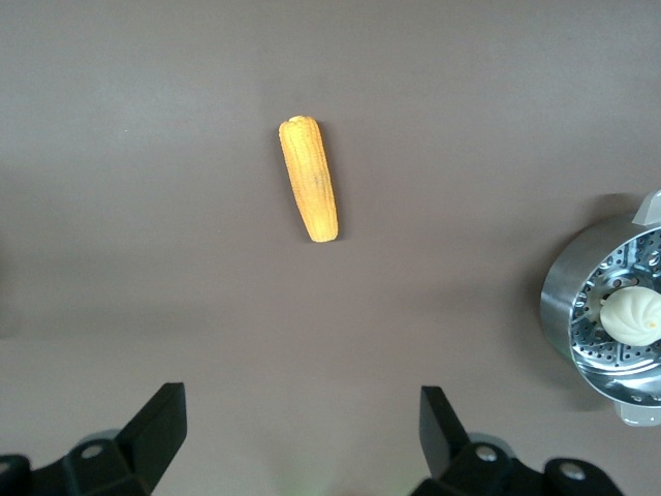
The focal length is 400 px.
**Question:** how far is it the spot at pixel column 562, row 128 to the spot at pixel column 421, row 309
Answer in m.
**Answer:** 0.294 m

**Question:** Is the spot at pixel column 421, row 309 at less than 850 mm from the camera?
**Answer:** yes

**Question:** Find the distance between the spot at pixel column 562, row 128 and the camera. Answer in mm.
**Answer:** 496 mm

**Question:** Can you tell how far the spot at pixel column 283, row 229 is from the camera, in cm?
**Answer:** 54.0 cm

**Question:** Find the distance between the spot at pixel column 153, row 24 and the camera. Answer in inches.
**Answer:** 18.9 in

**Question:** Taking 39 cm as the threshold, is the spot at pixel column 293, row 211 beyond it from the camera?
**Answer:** yes

